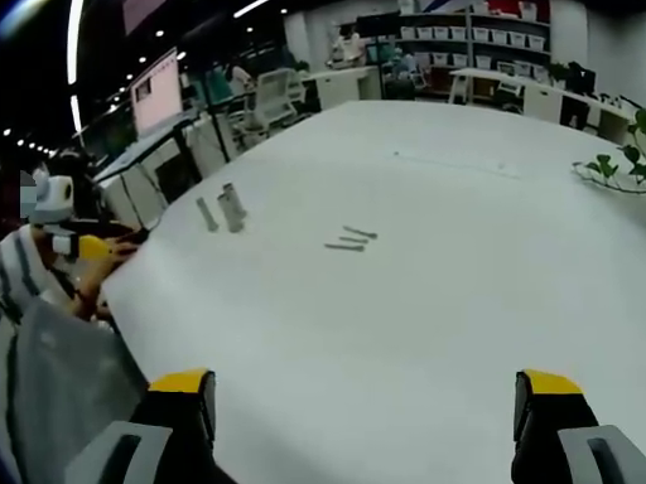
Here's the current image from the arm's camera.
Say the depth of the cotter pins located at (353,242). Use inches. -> 13.4 inches
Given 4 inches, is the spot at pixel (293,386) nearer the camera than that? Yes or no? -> no
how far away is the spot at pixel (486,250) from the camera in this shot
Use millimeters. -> 278 millimeters
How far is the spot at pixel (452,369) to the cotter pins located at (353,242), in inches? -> 7.8 inches
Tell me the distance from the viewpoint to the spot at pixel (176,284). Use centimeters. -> 36.2 centimeters
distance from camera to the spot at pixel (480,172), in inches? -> 16.6 inches
